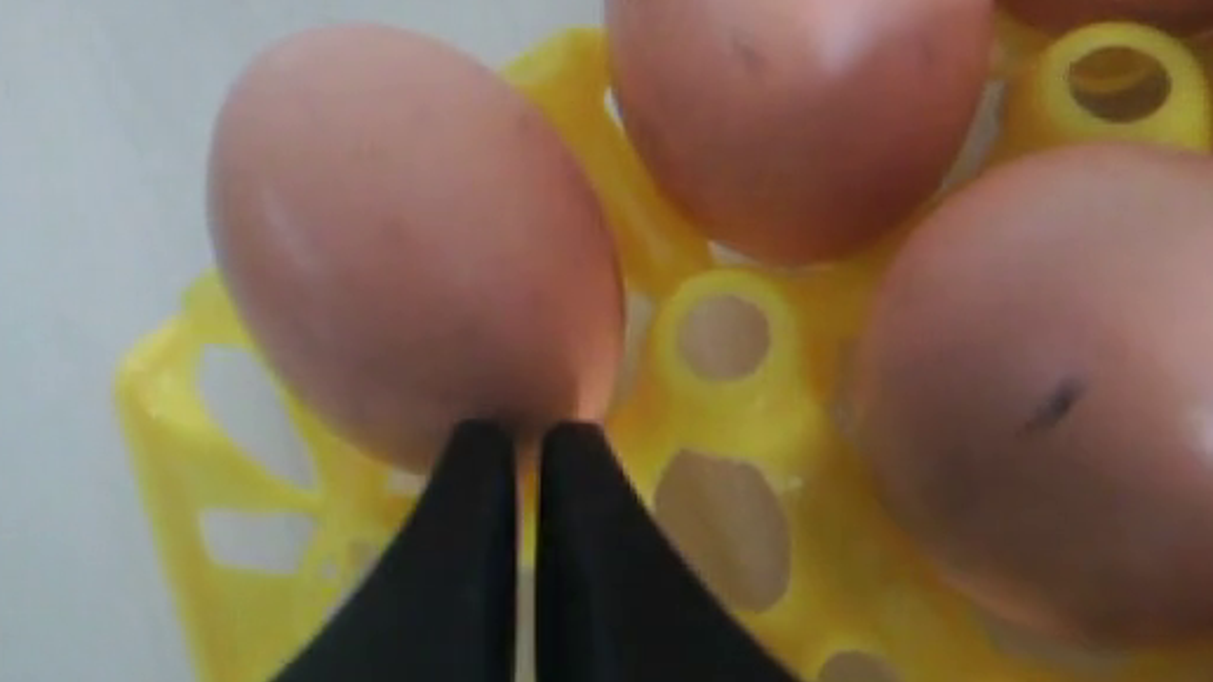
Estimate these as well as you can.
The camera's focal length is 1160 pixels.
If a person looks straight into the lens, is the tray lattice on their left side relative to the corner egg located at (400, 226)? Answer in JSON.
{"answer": "no"}
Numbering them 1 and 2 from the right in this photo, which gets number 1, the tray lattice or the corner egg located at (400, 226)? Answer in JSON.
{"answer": "the corner egg"}
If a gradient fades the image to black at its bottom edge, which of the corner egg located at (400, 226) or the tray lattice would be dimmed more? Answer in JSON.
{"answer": "the tray lattice"}
